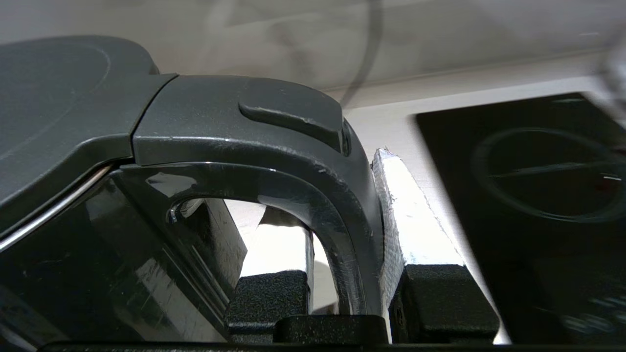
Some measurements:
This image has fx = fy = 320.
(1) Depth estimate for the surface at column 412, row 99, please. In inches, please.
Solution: Depth: 25.0 in.
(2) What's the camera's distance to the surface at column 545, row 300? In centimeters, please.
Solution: I'd estimate 34.3 cm.
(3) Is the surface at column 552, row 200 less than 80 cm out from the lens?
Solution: yep
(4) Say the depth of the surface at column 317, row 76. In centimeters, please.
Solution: 61.0 cm from the camera.
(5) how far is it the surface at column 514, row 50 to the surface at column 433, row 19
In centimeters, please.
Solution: Roughly 17.7 cm.
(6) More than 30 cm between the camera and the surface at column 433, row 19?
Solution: yep
